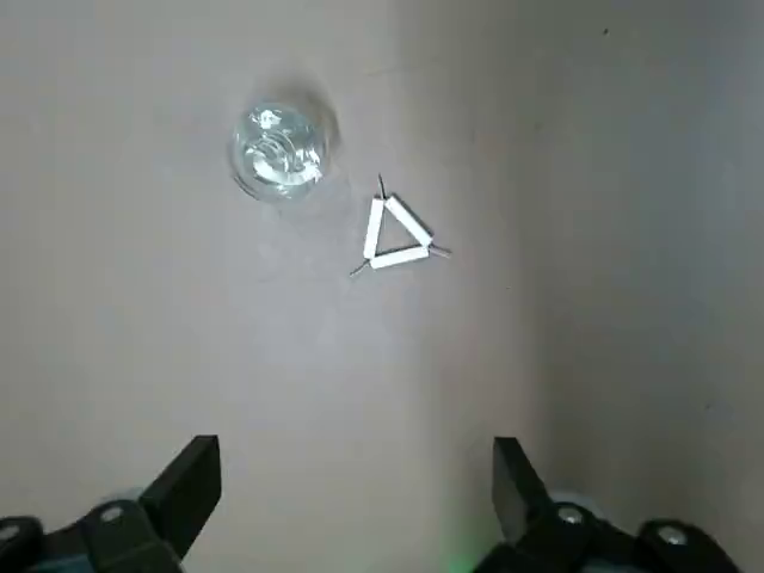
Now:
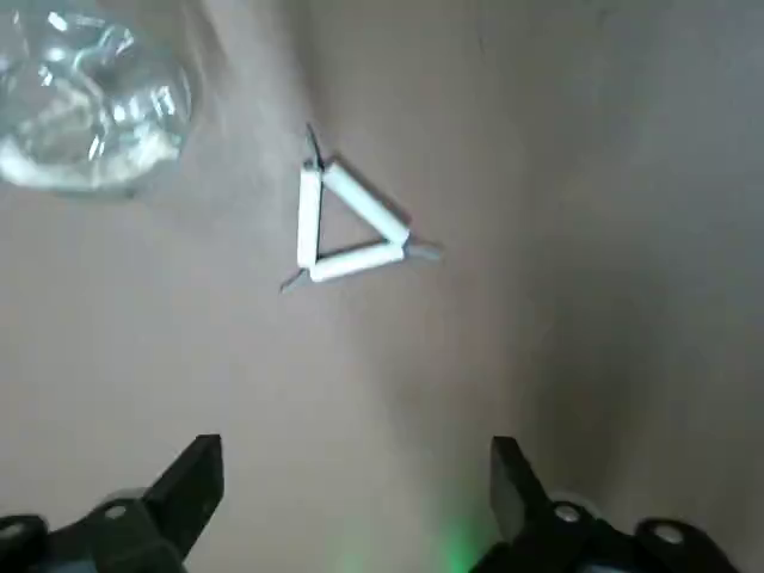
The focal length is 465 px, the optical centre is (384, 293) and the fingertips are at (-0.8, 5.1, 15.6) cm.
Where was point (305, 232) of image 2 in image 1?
[370, 237]
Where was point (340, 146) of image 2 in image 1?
[396, 189]
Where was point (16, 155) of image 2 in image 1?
[265, 164]
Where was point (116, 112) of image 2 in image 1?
[295, 155]
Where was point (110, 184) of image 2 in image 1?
[292, 185]
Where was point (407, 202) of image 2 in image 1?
[432, 223]
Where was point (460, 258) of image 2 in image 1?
[464, 258]
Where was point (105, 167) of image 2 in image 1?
[291, 177]
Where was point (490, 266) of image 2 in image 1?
[482, 266]
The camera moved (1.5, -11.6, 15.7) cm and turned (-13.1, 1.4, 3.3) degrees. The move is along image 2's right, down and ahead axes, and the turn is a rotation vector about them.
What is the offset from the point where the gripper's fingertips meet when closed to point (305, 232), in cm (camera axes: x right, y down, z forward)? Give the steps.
Match in image 1: (370, 237)
Lens distortion: small
Corrected for the turn = (370, 237) rotated by (13.1, -1.4, -3.3) degrees = (351, 125)
Disparity in y = 125 - 232 = -107 px
Pixels from centre = 125 - 293 = -168 px
Depth = (focal length × move down - pixels from centre × move ahead) / disparity = (465 × (-11.6) - (-168) × 15.7) / (-107) = (-5394 - (-2637.6)) / (-107) = -2756.4 / (-107) = 25.8 cm
Right of the camera = (x - centre x) × depth / focal length = (305 - 384) × 25.8 / 465 = -4.4 cm
Down from the camera = (y - centre y) × depth / focal length = (232 - 293) × 25.8 / 465 = -3.4 cm
From the fingertips = (right, down, depth) - fingertips = (-4.4, -3.4, 25.8) - (-0.8, 5.1, 15.6) = (-3.6, -8.5, 10.2) cm
Between the fingers? no
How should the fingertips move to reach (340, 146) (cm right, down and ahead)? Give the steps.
Match in image 1: (396, 189)
Lens distortion: small
Corrected for the turn = (396, 189) rotated by (13.1, -1.4, -3.3) degrees = (375, 69)
Disparity in y = 69 - 146 = -77 px
Pixels from centre = 69 - 293 = -224 px
Depth = (focal length × move down - pixels from centre × move ahead) / disparity = (465 × (-11.6) - (-224) × 15.7) / (-77) = (-5394 - (-3516.8)) / (-77) = -1877.2 / (-77) = 24.4 cm
Right of the camera = (x - centre x) × depth / focal length = (340 - 384) × 24.4 / 465 = -2.3 cm
Down from the camera = (y - centre y) × depth / focal length = (146 - 293) × 24.4 / 465 = -7.7 cm
From the fingertips = (right, down, depth) - fingertips = (-2.3, -7.7, 24.4) - (-0.8, 5.1, 15.6) = (-1.5, -12.8, 8.8) cm
Between the fingers? no
